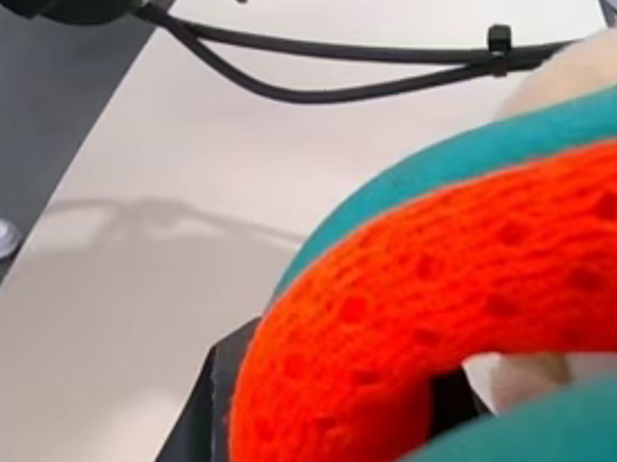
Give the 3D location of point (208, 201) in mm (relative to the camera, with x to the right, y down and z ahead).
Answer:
(-47, -13, 404)

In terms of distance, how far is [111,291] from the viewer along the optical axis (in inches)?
14.28

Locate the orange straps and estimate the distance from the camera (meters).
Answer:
(613, 276), 0.054 meters

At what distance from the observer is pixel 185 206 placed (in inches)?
15.78

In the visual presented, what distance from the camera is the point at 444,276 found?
0.184 ft

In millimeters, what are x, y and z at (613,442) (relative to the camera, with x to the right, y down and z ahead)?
(16, 11, 47)

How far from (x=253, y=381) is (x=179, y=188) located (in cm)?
35.3

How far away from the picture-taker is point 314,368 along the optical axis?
0.058m

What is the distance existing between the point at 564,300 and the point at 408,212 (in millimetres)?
11

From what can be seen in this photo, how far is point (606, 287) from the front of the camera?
0.055 m

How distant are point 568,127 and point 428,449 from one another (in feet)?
0.072

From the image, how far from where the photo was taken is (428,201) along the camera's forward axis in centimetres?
5.8

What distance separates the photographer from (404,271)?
0.057m

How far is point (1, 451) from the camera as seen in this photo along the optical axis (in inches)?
12.42
